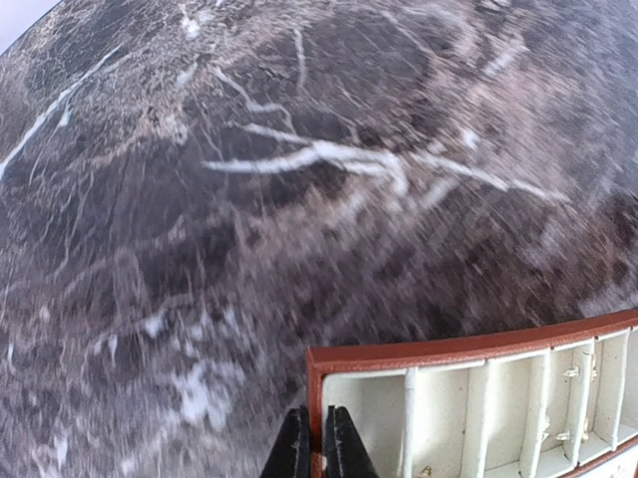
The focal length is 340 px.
**Question:** Estimate depth: point <559, 21>. (in cm) Round it.
**Answer:** about 15 centimeters

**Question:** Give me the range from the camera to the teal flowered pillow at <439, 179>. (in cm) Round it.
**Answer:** This photo doesn't show any teal flowered pillow.

